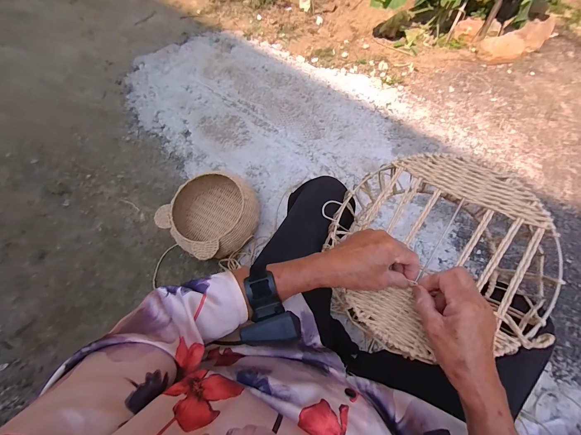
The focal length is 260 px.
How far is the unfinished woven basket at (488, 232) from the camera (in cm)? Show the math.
Edges: (322, 245), (560, 245)
Real span ≈ 33.0 cm
Span in the image = 560 - 322 = 238 px
Distance = focal length * real span / span in the image = 260 * 33.0 / 238 = 36.1 cm
